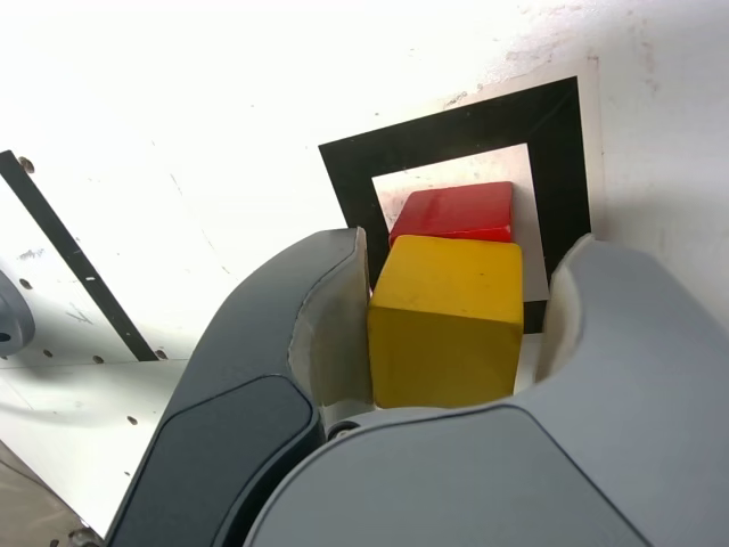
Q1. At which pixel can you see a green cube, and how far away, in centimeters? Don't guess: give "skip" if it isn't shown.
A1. skip

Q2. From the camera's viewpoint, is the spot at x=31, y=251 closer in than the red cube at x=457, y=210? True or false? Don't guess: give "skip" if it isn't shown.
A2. false

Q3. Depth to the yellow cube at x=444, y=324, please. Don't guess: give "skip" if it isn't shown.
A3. 11.4 centimeters

